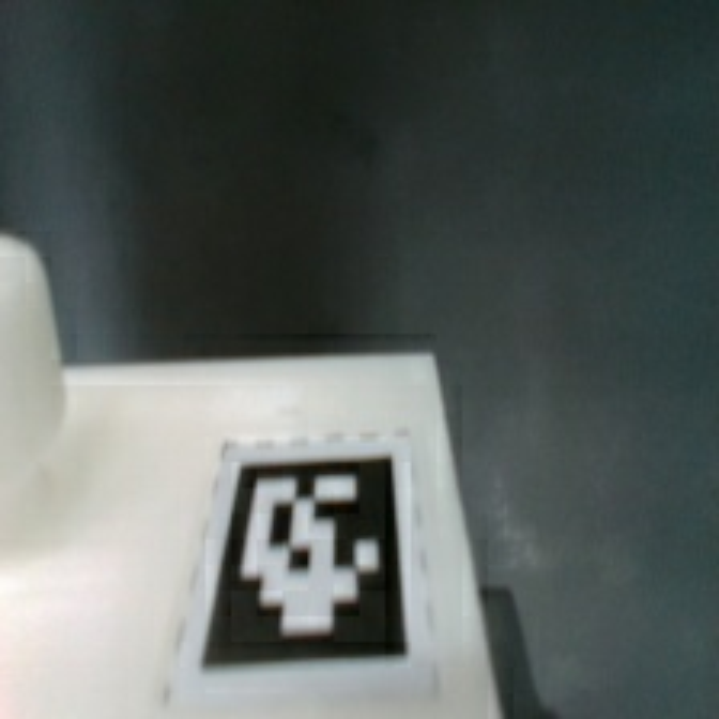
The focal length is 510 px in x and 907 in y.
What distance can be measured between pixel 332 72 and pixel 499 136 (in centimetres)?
4.3

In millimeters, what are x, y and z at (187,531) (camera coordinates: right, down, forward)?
(-25, 14, 72)

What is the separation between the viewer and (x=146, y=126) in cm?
12.8

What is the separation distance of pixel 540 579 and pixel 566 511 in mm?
15

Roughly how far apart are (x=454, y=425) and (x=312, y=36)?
0.07 metres

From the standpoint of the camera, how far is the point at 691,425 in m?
0.14

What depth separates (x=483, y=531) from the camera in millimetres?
152

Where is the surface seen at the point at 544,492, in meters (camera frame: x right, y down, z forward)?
(0.053, 0.023, 0.150)

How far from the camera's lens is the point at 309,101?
0.417ft

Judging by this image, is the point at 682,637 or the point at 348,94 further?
the point at 682,637

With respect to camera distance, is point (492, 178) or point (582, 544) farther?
point (582, 544)

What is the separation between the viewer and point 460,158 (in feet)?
0.43

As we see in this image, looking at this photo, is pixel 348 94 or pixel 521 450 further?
pixel 521 450

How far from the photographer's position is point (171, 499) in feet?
0.25

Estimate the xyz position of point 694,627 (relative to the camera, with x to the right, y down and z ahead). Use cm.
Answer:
(10.4, 4.8, 16.0)

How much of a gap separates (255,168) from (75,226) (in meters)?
0.05

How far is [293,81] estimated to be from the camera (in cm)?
12.6

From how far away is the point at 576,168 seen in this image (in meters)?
0.13

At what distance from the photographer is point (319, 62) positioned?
12.5 centimetres

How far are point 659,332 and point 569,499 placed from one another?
3.6 centimetres

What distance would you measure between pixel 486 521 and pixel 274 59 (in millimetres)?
94
